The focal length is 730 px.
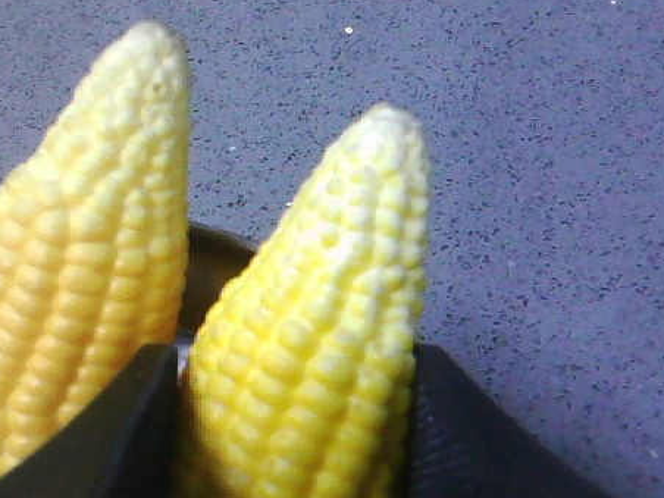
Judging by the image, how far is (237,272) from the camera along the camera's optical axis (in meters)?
0.164

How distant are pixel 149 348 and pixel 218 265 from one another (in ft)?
0.181

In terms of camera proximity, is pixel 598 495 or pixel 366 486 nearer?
pixel 598 495

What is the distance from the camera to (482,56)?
0.375 m

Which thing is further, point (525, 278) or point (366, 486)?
point (525, 278)

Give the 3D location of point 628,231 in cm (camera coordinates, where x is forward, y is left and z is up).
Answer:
(30.2, -11.9, 0.7)

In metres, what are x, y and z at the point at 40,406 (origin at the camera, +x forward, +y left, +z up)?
(0.115, 0.046, -0.025)

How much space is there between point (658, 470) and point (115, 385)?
0.685 feet

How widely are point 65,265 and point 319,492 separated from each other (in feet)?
0.173

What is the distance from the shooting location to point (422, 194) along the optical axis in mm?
112

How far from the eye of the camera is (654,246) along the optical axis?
0.970 ft

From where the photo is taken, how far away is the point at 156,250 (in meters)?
0.120

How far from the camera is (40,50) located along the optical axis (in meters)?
0.433

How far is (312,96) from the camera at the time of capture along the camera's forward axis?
0.377 m

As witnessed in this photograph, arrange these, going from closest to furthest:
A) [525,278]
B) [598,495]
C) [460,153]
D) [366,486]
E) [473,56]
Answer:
[598,495], [366,486], [525,278], [460,153], [473,56]

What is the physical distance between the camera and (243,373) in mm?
103

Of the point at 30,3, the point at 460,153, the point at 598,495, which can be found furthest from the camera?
the point at 30,3

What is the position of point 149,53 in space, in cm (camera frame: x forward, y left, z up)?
(11.6, 3.0, 3.2)

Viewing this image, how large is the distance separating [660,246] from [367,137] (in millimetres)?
222

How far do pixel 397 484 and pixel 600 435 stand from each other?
0.170 metres

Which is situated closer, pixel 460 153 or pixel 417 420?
pixel 417 420

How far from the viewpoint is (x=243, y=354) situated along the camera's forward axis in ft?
0.340

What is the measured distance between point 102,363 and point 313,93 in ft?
0.922
